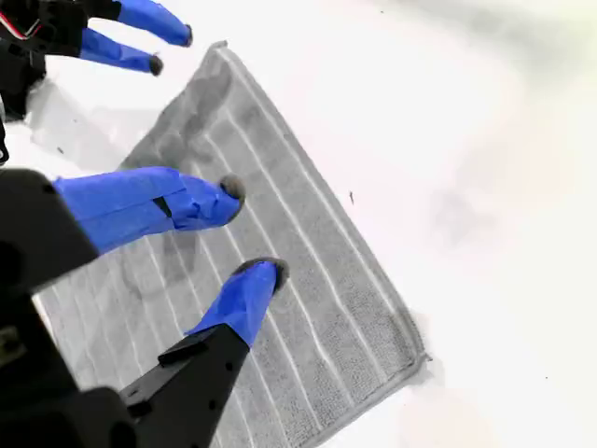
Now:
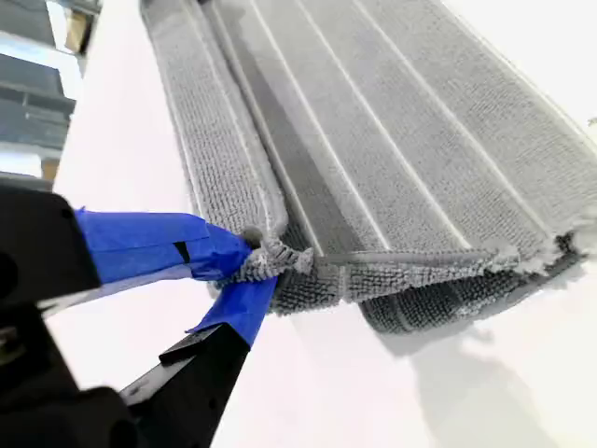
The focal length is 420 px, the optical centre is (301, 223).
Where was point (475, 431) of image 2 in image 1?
out of view
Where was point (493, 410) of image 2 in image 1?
out of view
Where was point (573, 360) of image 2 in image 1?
out of view
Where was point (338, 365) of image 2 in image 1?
out of view
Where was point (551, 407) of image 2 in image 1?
out of view
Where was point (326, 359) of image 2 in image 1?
out of view
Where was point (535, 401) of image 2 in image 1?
out of view
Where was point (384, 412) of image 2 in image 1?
out of view
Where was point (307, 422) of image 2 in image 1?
out of view
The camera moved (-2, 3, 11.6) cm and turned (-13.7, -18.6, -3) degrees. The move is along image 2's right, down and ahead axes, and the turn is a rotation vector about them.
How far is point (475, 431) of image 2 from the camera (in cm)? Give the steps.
Same point in image 1: out of view, so can't triangulate
Depth ≈ 16.9 cm
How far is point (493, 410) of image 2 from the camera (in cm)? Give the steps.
Same point in image 1: out of view, so can't triangulate
Depth ≈ 16.5 cm
